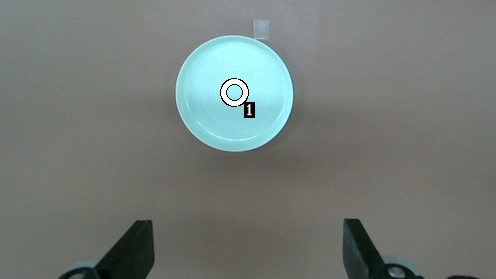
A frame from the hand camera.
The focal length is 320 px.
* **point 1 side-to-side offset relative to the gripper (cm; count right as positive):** -5
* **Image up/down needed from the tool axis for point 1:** up
